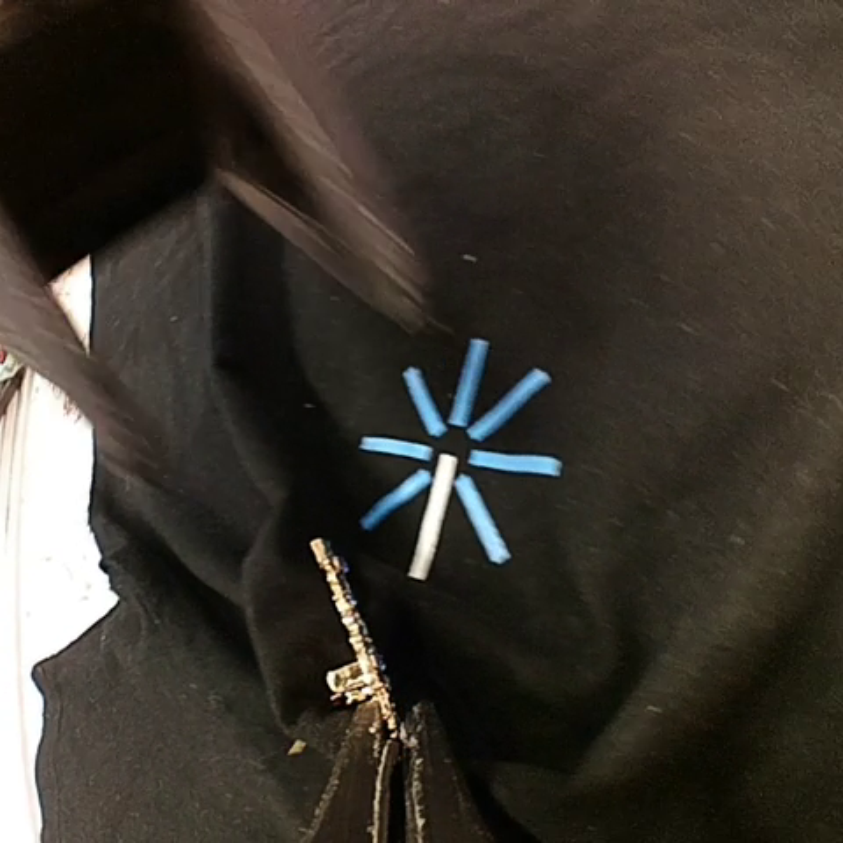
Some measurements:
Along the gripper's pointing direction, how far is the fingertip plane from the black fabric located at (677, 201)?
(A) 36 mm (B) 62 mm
B
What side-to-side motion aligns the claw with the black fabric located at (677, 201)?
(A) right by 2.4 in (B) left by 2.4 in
A
